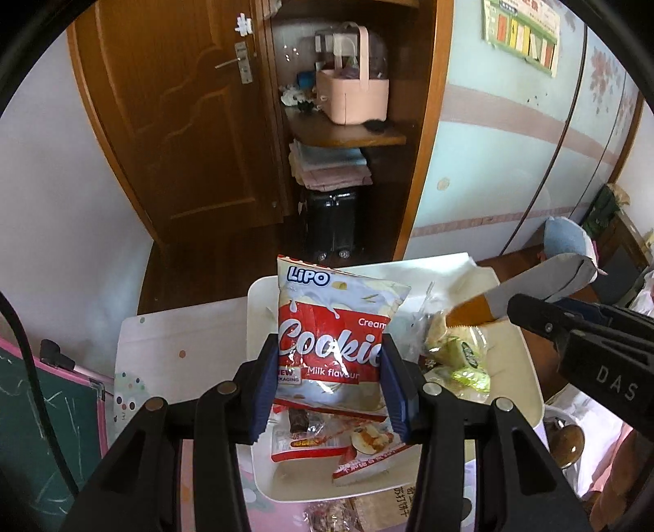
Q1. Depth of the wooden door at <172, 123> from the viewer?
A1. 79.8 cm

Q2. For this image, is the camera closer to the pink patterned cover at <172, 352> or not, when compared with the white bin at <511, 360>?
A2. no

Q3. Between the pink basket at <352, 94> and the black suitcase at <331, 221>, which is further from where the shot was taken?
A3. the black suitcase

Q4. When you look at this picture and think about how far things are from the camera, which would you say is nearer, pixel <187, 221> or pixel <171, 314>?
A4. pixel <171, 314>

